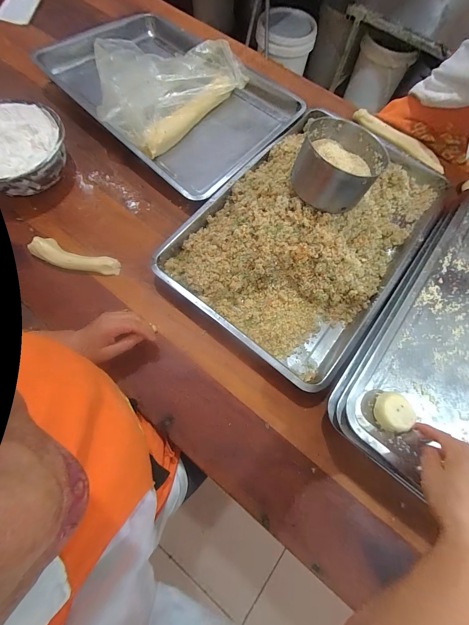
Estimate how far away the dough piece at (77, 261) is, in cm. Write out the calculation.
Opposite edges: (27, 245), (119, 274)
Real size ≈ 18.7 cm
Size in pixels = √((119 - 27)² + (274 - 245)²) = 96 px
Focal length ≈ 260 px
Distance = focal length · real size / size in pixels = 260 · 18.7 / 96 = 50.6 cm
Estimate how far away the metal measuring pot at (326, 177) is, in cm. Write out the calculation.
Opposite edges: (359, 125), (313, 207)
Real size ≈ 16.0 cm
Size in pixels = √((359 - 313)² + (207 - 125)²) = 94 px
Distance = focal length · real size / size in pixels = 260 · 16.0 / 94 = 44.3 cm
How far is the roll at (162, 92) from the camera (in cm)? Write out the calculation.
Opposite edges: (99, 79), (249, 79)
Real size ≈ 37.3 cm
Size in pixels = 249 - 99 = 150 px
Distance = focal length · real size / size in pixels = 260 · 37.3 / 150 = 64.7 cm
